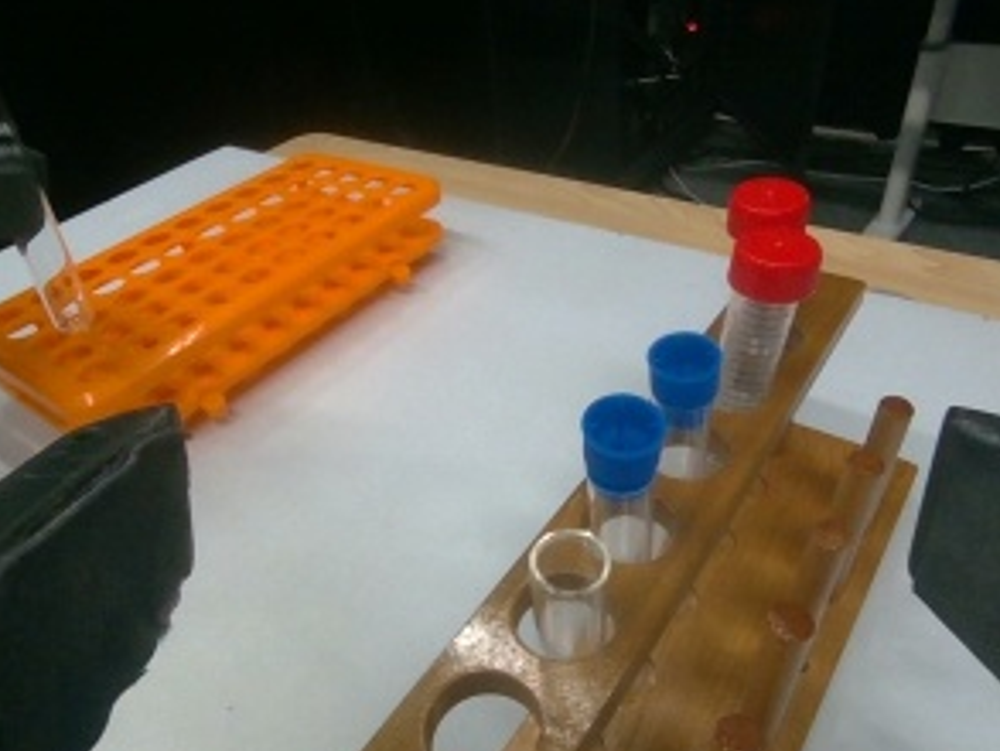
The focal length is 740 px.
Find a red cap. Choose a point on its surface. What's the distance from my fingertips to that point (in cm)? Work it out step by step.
Where the fingertips would meet: at (531, 434), depth ≈ 11.2 cm
Red cap: at (773, 274), depth ≈ 17.6 cm
Ahead = object depth − fingertip depth = 17.6 − 11.2 = 6.4 cm
Right of the fingertips ≈ 6.2 cm
Down from the fingertips ≈ -3.4 cm
Straight-line distance = √(ahead² + right² + down²) = √(6.4² + 6.2² + (-3.4)²) = 9.5 cm
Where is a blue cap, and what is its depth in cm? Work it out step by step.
Location: (622, 421)
Opposite edges: (622, 394), (622, 493)
Size in pixels = 493 − 394 = 99 px
True size ≈ 2.0 cm
Distance = focal length × true size ÷ size in pixels = 740 × 2.0 ÷ 99 = 14.9 cm
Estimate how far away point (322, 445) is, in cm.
34.0
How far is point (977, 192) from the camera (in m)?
1.691
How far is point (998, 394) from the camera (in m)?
0.318
